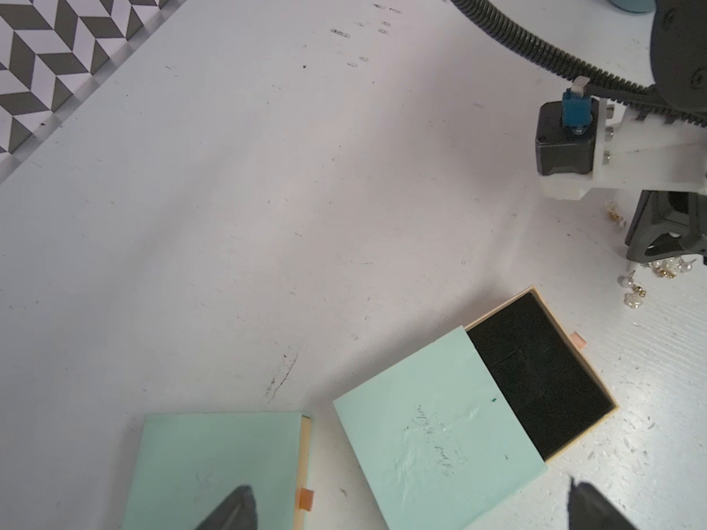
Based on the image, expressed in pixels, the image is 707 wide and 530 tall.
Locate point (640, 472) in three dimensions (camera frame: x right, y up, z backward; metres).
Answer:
(0.183, -0.123, -0.231)

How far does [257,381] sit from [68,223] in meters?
0.21

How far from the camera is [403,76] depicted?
0.36m

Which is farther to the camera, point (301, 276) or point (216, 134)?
point (216, 134)

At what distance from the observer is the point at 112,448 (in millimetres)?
261

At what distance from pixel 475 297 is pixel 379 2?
0.31m

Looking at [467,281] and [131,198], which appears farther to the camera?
[131,198]

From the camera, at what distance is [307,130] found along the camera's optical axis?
34.4 centimetres

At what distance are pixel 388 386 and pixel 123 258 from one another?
0.23m

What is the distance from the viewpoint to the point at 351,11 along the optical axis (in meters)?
0.40

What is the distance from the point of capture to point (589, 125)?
197mm

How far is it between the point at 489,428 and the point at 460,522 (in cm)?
4.8

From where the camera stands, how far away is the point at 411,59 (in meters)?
0.37

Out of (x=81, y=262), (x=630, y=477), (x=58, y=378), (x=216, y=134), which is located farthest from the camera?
(x=216, y=134)

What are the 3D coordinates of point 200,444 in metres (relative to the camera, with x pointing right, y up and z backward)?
(-0.084, -0.094, -0.220)

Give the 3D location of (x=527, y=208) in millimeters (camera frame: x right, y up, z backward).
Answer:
(142, 43, -299)

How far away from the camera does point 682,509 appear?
0.22 metres

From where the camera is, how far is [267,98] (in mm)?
361

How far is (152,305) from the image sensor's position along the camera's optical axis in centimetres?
29.5

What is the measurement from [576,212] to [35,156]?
0.46m

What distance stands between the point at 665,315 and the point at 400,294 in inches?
7.56

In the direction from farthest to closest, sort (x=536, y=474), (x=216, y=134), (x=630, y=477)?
(x=216, y=134) → (x=630, y=477) → (x=536, y=474)

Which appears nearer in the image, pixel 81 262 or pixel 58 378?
pixel 58 378
